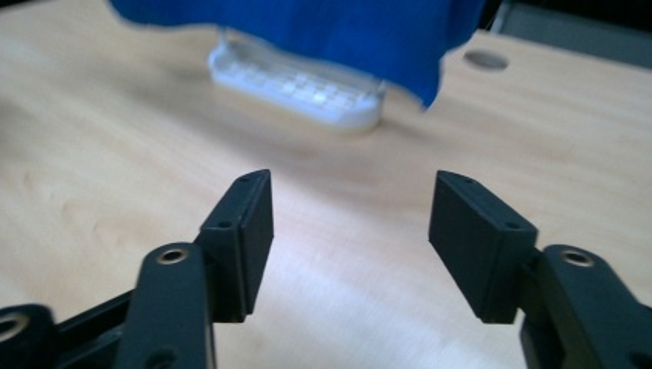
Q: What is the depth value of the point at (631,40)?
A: 1207 millimetres
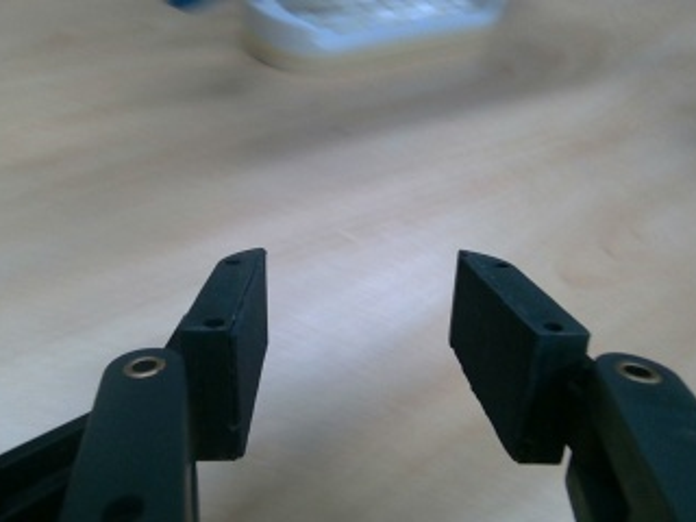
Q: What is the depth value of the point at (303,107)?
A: 221 millimetres
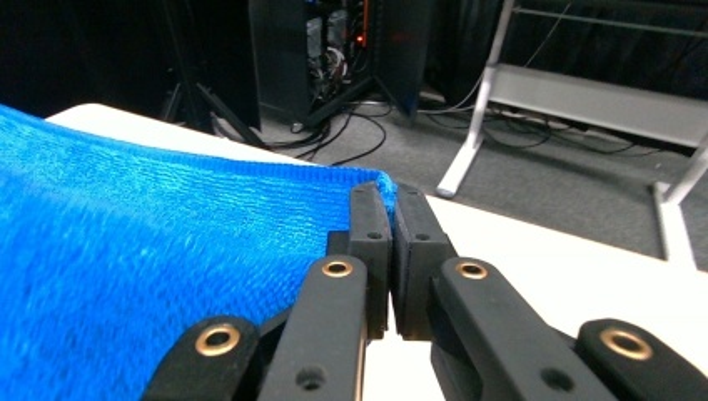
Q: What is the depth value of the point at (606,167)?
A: 1501 millimetres
